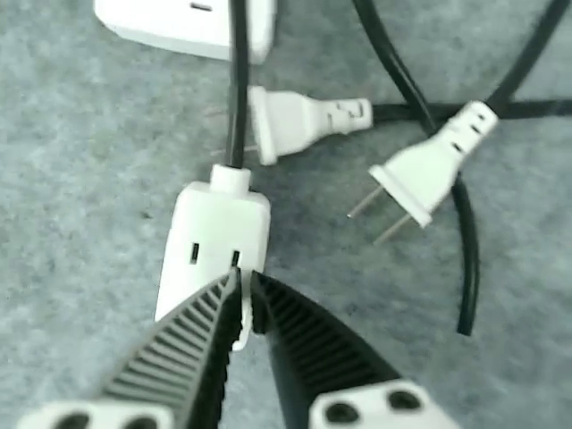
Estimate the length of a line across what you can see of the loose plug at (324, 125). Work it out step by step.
Physical size ≈ 3.7 cm
Endpoints: (252, 125), (372, 125)
Apparent size = 372 - 252 = 120 px
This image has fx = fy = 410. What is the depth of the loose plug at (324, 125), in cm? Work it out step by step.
Depth = focal length · physical size / apparent size = 410 · 3.7 / 120 = 12.6 cm
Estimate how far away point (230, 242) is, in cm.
11.7
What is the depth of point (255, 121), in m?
0.117
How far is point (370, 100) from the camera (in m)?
0.124
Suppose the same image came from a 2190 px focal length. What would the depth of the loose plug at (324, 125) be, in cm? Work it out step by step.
Depth = focal length · physical size / apparent size = 2190 · 3.7 / 120 = 67.5 cm
